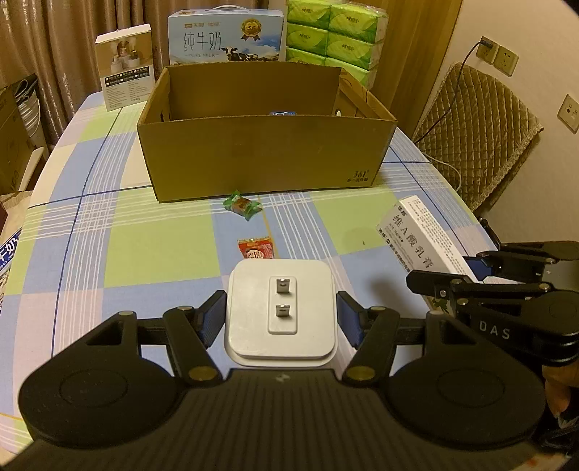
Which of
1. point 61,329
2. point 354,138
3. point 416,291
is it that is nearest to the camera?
point 416,291

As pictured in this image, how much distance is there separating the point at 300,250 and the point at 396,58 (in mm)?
857

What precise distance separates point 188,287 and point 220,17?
0.583m

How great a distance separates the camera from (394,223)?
203 mm

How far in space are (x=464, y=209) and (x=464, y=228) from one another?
5.7 centimetres

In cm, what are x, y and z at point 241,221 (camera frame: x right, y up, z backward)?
(-5.5, 1.2, -36.0)

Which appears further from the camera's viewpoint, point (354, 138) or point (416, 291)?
point (354, 138)

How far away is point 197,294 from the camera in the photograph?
0.286m

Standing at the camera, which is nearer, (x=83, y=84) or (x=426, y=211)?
(x=426, y=211)

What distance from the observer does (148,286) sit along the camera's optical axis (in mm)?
283

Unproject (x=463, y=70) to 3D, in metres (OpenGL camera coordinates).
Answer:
(0.652, 0.575, -0.679)

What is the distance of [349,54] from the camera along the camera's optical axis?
23.76 inches

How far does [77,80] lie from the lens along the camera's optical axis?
1045mm

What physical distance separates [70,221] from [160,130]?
216mm

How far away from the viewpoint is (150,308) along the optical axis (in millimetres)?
266

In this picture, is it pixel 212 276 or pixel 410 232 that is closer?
pixel 410 232

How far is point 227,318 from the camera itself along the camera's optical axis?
0.132 m

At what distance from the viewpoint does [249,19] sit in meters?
0.481

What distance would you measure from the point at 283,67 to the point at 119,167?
0.345 m

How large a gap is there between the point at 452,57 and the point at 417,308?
1.031 m

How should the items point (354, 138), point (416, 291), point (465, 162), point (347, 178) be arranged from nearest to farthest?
1. point (416, 291)
2. point (354, 138)
3. point (347, 178)
4. point (465, 162)

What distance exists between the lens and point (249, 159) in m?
0.339

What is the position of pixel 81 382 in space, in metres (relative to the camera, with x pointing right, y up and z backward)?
(-0.050, -0.038, -0.045)
